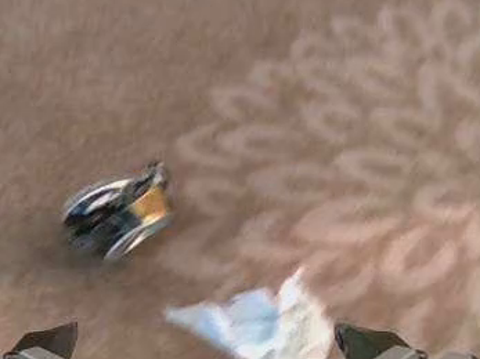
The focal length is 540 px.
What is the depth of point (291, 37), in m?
0.47
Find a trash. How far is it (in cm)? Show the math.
Pixel: (119, 213)
Edge pixels: (69, 235), (168, 199)
Size in pixels = sqrt((168 - 69)^2 + (235 - 199)^2) = 105 px
True size ≈ 6.5 cm
Distance from the camera = focal length * true size / size in pixels = 540 * 6.5 / 105 = 33.4 cm
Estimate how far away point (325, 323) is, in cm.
31.2
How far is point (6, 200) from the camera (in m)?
0.40
